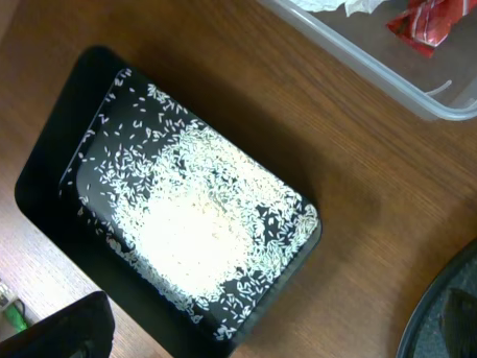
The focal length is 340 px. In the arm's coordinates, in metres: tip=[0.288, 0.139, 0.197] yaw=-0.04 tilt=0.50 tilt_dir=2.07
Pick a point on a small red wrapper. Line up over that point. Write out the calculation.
Small red wrapper: at (423, 24)
Where the gripper would land: (343, 221)
Error right in the picture ≈ 0.057 m
Error up in the picture ≈ 0.146 m
Picture right, in the arm's axes = (cos(yaw), sin(yaw)) = (cos(-0.04), sin(-0.04)) = (0.999, -0.040)
Picture up, in the arm's axes = (-sin(yaw), cos(yaw)) = (0.040, 0.999)
Move = error right × picture right + error up × picture up = 0.057 × (0.999, -0.040) + 0.146 × (0.040, 0.999) = (0.063, 0.144) m
Target = tip + move = (0.288, 0.139) + (0.063, 0.144) = (0.351, 0.283) m
Length of the move = √(0.063² + 0.144²) = 0.157 m
Lined up before the move (within 0.02 m)? 0.157 ≥ 0.02, so no
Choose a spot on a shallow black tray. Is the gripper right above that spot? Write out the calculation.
Shallow black tray: at (200, 353)
Where the gripper would land: (343, 221)
Error right in the picture ≈ -0.125 m
Error up in the picture ≈ -0.126 m
Picture right, in the arm's axes = (cos(yaw), sin(yaw)) = (cos(-0.04), sin(-0.04)) = (0.999, -0.040)
Picture up, in the arm's axes = (-sin(yaw), cos(yaw)) = (0.040, 0.999)
Move = error right × picture right + error up × picture up = -0.125 × (0.999, -0.040) + (-0.126) × (0.040, 0.999) = (-0.130, -0.121) m
Target = tip + move = (0.288, 0.139) + (-0.130, -0.121) = (0.158, 0.018) m
Length of the move = √((-0.130)² + (-0.121)²) = 0.178 m
Lined up (within 0.02 m)? 0.178 ≥ 0.02, so no
